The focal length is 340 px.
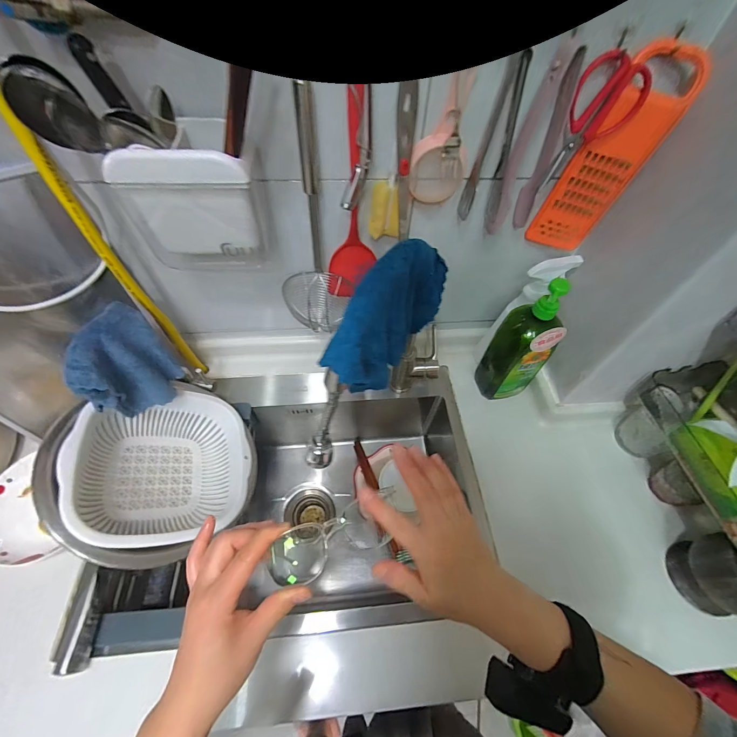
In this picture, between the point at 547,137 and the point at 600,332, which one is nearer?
the point at 547,137

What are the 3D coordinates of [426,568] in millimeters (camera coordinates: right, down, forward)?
(49, 171, 288)

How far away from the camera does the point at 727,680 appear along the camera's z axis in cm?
47.8

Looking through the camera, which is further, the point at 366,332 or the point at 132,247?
the point at 132,247

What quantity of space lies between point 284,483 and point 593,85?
34.04 inches

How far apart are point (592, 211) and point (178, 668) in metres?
0.710

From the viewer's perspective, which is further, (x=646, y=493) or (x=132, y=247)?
(x=646, y=493)

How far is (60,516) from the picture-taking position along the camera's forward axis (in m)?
0.425

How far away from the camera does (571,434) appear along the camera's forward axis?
2.130ft

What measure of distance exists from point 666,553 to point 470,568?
471mm

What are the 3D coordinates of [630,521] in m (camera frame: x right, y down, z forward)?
(0.449, 0.262, 0.578)

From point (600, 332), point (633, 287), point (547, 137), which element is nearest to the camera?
point (547, 137)

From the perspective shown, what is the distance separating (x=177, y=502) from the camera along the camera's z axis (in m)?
0.576

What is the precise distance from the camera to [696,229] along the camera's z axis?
398 mm

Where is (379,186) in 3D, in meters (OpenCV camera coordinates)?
(0.014, -0.248, 0.462)

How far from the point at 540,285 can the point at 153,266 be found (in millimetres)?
650

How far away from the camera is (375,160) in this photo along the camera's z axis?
1.474 feet

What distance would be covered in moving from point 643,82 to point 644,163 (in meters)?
0.097

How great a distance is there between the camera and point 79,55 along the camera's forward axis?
12.00 inches

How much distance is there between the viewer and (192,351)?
67.9 cm

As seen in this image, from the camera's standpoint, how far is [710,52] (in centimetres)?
37.7

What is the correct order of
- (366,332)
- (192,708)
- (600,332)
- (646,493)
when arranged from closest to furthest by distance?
(192,708) → (366,332) → (600,332) → (646,493)

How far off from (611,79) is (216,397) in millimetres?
725
